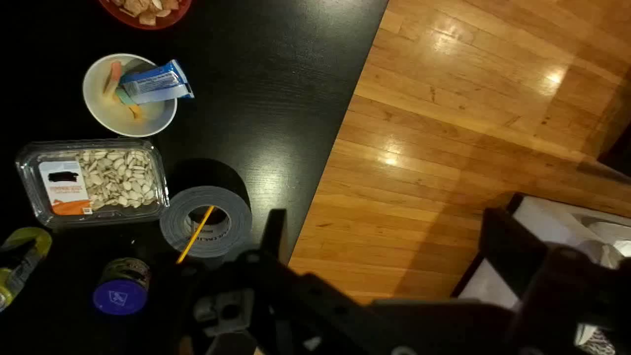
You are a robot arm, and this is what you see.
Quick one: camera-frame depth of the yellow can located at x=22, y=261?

roughly 549 millimetres

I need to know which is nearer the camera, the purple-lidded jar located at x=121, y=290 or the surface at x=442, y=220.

the purple-lidded jar located at x=121, y=290

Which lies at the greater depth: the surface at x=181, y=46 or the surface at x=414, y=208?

the surface at x=414, y=208

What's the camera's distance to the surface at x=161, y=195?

roughly 582 millimetres

